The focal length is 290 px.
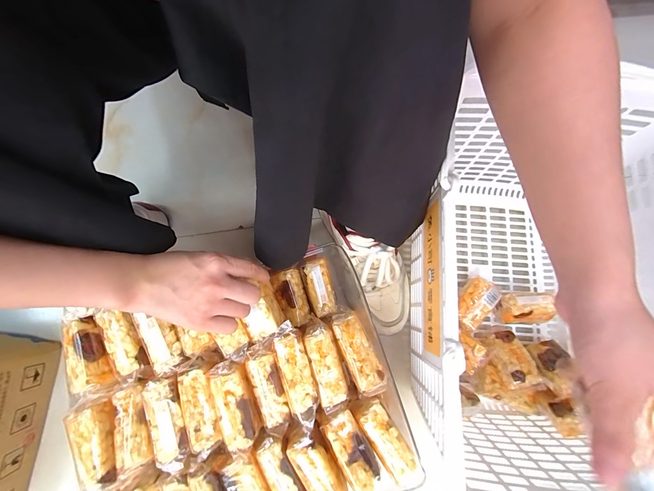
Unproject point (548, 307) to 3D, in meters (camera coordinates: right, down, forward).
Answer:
(0.325, 0.090, 0.429)

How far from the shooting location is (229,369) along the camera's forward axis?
30.5 centimetres

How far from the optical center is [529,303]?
0.434 metres

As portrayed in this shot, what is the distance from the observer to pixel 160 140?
20.76 inches

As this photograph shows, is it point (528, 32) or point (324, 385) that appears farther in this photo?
point (324, 385)

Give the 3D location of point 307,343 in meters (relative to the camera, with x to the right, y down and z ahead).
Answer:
(-0.021, 0.108, 0.322)

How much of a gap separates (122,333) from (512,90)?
42.7 cm

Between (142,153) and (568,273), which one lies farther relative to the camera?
(142,153)

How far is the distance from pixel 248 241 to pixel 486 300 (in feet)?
1.294

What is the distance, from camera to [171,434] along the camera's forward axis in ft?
0.979

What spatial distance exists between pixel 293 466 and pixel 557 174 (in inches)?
13.69

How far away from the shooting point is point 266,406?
0.314m

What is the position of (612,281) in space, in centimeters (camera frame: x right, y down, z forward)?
(18.3, 2.3, 18.7)

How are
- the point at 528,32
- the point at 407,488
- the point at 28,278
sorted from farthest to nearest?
the point at 407,488 > the point at 28,278 > the point at 528,32

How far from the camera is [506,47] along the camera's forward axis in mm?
205

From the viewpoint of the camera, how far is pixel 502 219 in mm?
510

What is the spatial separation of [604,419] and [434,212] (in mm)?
223

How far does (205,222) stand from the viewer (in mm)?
504

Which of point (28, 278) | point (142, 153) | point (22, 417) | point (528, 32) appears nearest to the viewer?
point (528, 32)

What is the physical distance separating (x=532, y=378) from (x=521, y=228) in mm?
242

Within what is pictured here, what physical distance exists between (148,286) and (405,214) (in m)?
0.269

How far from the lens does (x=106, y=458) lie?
0.954 feet

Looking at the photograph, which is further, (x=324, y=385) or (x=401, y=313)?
(x=401, y=313)
